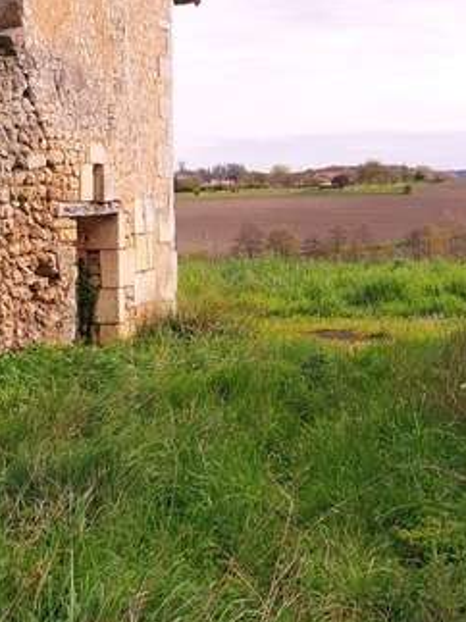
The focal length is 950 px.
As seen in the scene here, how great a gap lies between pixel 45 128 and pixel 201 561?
18.0 ft

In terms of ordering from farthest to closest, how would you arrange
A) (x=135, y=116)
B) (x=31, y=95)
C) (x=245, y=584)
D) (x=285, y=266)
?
(x=285, y=266) → (x=135, y=116) → (x=31, y=95) → (x=245, y=584)

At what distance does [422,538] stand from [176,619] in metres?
1.38

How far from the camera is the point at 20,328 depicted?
8.22m

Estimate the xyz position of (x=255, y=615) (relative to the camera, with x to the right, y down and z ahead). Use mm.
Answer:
(80, 1044, 3315)

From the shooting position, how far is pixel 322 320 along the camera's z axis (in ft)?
42.9

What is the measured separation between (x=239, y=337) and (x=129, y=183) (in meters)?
2.20

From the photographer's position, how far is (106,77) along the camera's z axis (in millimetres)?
9865

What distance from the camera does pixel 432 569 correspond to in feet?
12.4

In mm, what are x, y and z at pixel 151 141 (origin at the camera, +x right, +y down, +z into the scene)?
(-980, -2053, 11459)

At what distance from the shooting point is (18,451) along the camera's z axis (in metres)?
4.93

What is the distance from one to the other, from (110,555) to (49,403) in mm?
2371

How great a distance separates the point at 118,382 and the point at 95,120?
3.66 metres

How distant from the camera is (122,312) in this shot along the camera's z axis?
1029 centimetres

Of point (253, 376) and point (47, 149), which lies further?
point (47, 149)

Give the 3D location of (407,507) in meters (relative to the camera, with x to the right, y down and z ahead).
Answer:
(0.84, 0.94, 4.56)

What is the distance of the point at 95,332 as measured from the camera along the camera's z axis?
1020 cm

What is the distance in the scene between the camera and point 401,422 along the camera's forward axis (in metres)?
5.77

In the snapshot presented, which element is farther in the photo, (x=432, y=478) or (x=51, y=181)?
(x=51, y=181)

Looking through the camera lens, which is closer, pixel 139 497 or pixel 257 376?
pixel 139 497

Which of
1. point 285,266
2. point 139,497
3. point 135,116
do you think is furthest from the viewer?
point 285,266

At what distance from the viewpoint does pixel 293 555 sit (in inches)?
153

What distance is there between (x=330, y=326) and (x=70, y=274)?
447 centimetres
